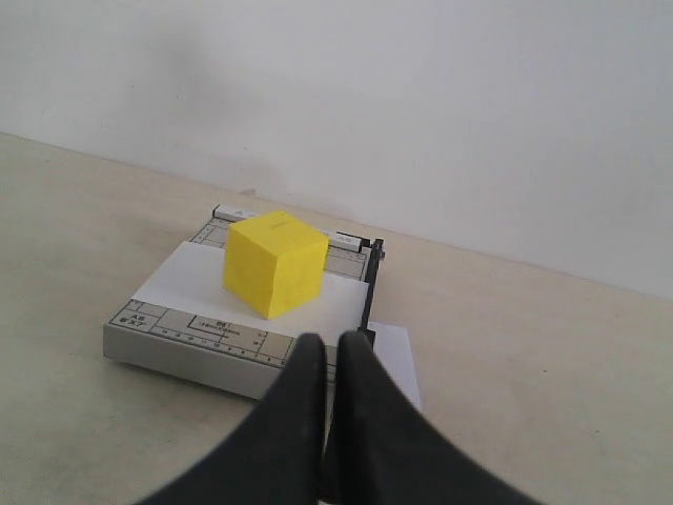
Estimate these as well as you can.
So how far away from us is point 576,68 in this picture?
[A] 22 inches
[B] 44 inches
[C] 62 inches
[D] 31 inches
A

Depth check: which is nearer the camera, the yellow cube located at 276,261 or point 368,221?
[A] the yellow cube located at 276,261
[B] point 368,221
A

the depth at the paper located at 179,279?
[A] 18 inches
[B] 25 inches
[C] 12 inches
[D] 9 inches
A

Camera-to-point 97,53 range?
[A] 15 inches
[B] 27 inches
B

Roughly how far is the yellow cube located at 276,261 from the paper located at 179,279 in the actual scene?
[A] 4 inches
[B] 2 inches
A

Point 462,456 and point 641,53: which one is nearer to the camera?
[A] point 462,456
[B] point 641,53
A

Does point 654,328 lie beyond 10 inches of the camera?
[A] No
[B] Yes
B

Checking: how far is point 602,253 from my camera right now?
[A] 49 inches
[B] 25 inches
[C] 13 inches
[D] 95 inches
B

